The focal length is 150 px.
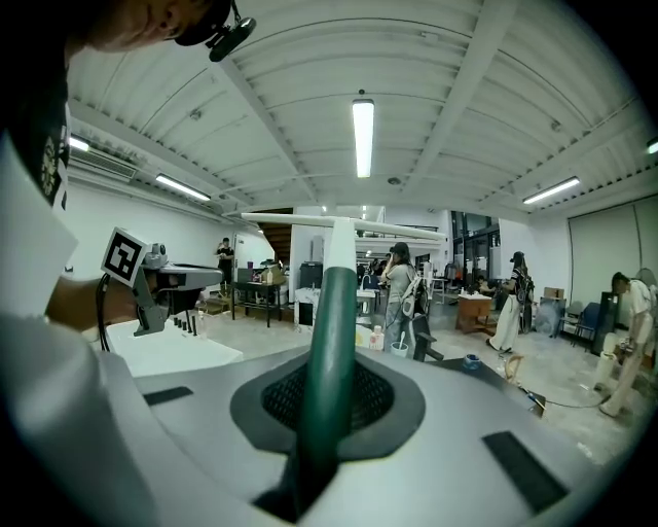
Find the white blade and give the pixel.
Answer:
(332, 220)

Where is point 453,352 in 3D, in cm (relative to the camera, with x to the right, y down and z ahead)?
(198.2, 136.9, 191.2)

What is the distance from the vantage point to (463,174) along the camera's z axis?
1927 mm

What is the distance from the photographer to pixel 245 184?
8.214 feet

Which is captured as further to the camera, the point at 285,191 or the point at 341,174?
the point at 285,191

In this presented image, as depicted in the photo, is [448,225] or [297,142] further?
[448,225]

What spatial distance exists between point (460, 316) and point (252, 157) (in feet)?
16.335

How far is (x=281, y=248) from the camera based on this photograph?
509.1 cm

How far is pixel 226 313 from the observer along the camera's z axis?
3411 mm

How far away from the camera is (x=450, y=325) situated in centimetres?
291.9

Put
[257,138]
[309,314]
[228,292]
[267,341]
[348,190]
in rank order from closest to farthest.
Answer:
[257,138], [267,341], [309,314], [348,190], [228,292]

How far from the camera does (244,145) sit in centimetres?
172.5

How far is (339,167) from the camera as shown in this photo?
2.358 metres

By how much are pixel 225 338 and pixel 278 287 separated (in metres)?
1.505

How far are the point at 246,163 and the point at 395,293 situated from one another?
3.016 metres

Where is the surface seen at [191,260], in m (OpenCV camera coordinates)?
(-3.868, -0.172, 3.498)

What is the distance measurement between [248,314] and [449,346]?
4.361m

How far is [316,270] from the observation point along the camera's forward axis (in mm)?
3459
